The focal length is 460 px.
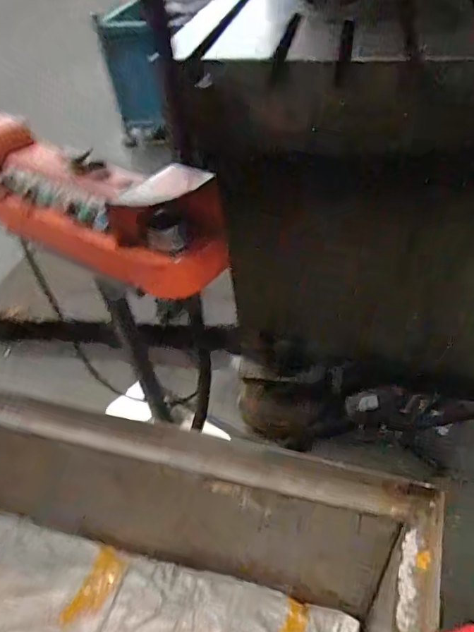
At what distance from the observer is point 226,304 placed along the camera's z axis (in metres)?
1.40

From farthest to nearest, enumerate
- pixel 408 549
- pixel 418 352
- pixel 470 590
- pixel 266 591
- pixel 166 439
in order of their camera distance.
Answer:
pixel 418 352
pixel 470 590
pixel 266 591
pixel 166 439
pixel 408 549

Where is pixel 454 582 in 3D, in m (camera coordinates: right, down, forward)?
(0.513, 0.630, 0.992)

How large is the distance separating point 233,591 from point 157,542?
20.4 centimetres

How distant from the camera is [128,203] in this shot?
0.71 metres

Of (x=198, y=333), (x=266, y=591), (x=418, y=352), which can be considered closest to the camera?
(x=266, y=591)

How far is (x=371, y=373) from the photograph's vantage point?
130.3cm

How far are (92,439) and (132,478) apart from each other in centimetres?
10.1

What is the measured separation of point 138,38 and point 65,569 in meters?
1.02

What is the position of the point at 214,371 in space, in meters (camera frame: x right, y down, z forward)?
(-0.072, 0.189, 1.526)

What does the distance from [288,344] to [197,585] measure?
653mm

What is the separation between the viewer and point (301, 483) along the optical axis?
1.885 ft

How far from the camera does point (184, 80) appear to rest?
80.9cm

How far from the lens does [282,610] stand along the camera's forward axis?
846 mm

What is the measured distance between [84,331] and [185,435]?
48.39 inches

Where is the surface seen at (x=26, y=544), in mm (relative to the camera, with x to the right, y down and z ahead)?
(-451, 498, 1006)

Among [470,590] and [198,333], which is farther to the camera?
[198,333]

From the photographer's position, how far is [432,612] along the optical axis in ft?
1.47

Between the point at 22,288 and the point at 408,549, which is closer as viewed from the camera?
the point at 408,549

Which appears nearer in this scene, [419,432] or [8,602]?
[8,602]

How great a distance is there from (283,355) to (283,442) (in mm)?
273

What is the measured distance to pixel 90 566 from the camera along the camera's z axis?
0.96 m

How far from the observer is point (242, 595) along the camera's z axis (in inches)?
34.46
